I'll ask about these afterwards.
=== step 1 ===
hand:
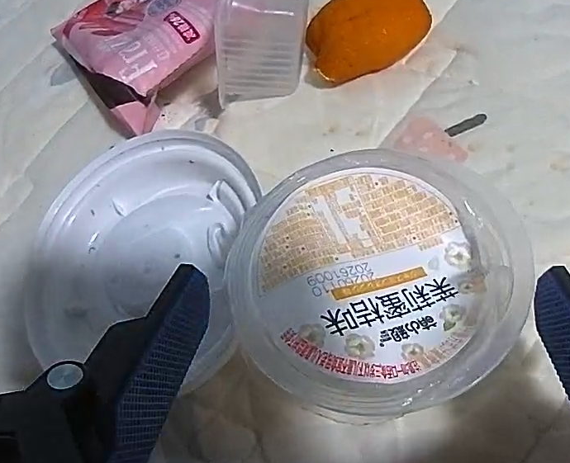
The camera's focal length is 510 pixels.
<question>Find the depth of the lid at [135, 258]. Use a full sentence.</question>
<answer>The lid at [135, 258] has a depth from the camera of 17.8 cm.</answer>
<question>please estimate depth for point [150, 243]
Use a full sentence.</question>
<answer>Point [150, 243] has a depth from the camera of 18.0 cm.</answer>
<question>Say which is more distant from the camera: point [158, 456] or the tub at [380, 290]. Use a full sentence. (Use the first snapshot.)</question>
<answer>Looking at point [158, 456] and the tub at [380, 290], the one further back is point [158, 456].</answer>
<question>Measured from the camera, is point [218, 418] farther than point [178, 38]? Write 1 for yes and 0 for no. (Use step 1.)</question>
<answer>0</answer>
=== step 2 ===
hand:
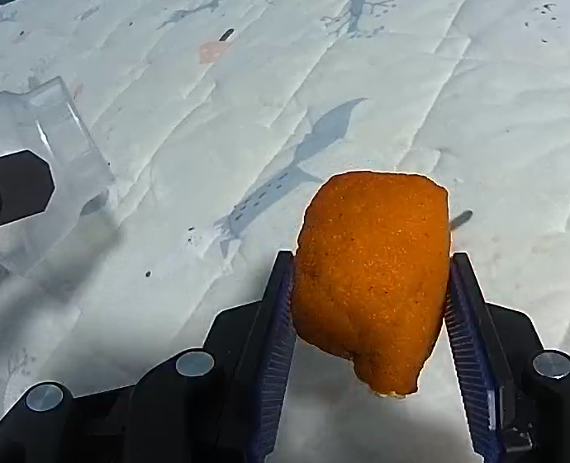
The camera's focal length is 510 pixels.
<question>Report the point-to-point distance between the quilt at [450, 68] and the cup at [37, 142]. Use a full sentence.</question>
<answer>As the crow flies, the quilt at [450, 68] to the cup at [37, 142] is 19.4 cm.</answer>
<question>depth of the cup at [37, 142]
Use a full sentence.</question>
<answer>Relative to the camera, the cup at [37, 142] sits at a depth of 14.7 cm.</answer>
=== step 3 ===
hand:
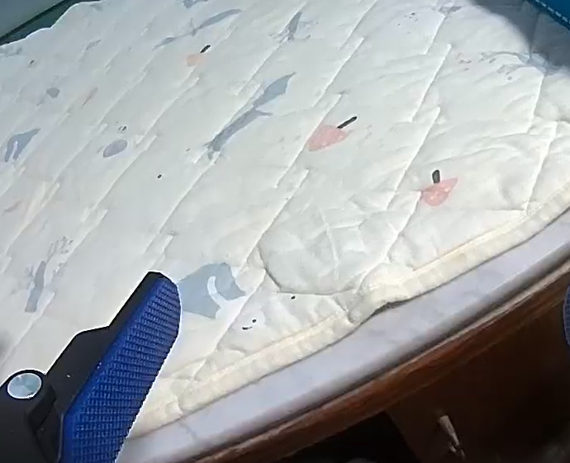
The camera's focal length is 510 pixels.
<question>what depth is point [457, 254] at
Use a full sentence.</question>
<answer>From the look of it, point [457, 254] is 24.8 cm from the camera.</answer>
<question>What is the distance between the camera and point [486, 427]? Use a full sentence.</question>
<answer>The depth at point [486, 427] is 42.2 cm.</answer>
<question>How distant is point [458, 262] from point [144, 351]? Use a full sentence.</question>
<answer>The real-world distance between point [144, 351] and point [458, 262] is approximately 18.3 cm.</answer>
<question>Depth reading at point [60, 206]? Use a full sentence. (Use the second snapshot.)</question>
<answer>The z-distance from the camera to point [60, 206] is 17.1 cm.</answer>
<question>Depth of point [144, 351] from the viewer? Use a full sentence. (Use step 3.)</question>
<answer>The distance from the camera to point [144, 351] comes out to 10.4 cm.</answer>
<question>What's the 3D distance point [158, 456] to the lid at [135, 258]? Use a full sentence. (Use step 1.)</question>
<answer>The real-world distance between point [158, 456] and the lid at [135, 258] is approximately 7.0 cm.</answer>
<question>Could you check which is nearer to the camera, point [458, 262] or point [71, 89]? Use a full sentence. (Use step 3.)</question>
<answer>Measured from the camera, the closer of point [458, 262] and point [71, 89] is point [458, 262].</answer>
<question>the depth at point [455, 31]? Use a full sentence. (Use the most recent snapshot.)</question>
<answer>The image puts point [455, 31] at a depth of 36.4 cm.</answer>
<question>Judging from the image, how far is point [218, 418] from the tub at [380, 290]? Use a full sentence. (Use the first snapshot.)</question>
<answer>The real-world distance between point [218, 418] and the tub at [380, 290] is approximately 6.6 cm.</answer>
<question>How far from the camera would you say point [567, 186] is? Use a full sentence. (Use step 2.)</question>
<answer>The range from the camera to point [567, 186] is 17.8 cm.</answer>
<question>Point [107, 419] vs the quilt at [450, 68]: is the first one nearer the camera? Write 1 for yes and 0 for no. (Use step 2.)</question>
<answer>1</answer>
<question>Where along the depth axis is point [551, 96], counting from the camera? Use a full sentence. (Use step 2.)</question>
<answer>From the lens, point [551, 96] is about 20.2 cm away.</answer>
